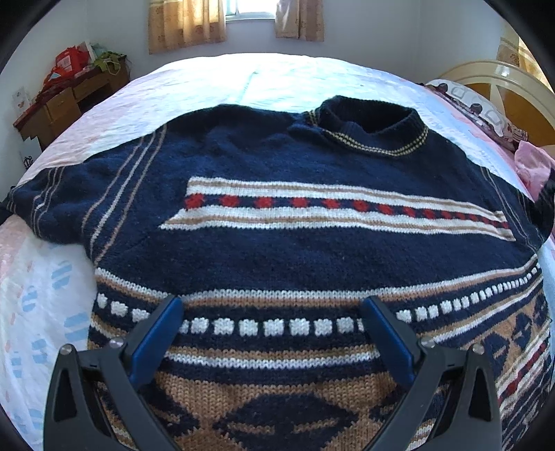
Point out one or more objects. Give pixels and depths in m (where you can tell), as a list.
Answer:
- bed sheet [42,295]
- navy sweater [312,250]: 0.125 m
- cluttered wooden desk [66,101]

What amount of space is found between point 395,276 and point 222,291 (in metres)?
0.103

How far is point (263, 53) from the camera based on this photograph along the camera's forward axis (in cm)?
73.1

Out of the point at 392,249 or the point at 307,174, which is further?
the point at 307,174

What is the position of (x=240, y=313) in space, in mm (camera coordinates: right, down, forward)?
(-15, 38, 100)

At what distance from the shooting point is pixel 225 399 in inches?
2.88

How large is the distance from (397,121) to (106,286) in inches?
12.78

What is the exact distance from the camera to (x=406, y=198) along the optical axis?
0.160m

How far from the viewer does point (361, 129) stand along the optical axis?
0.680 feet

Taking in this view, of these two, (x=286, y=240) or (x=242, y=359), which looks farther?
(x=286, y=240)

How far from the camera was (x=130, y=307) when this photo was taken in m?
0.095

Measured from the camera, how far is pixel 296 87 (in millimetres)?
349

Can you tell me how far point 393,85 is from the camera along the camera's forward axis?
50.5 cm

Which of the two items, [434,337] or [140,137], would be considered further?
[140,137]

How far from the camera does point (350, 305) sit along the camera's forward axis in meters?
0.104

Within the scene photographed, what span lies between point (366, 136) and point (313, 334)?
0.709 ft

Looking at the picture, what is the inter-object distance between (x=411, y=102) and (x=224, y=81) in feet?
1.645

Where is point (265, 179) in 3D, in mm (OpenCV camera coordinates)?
(-4, -46, 165)
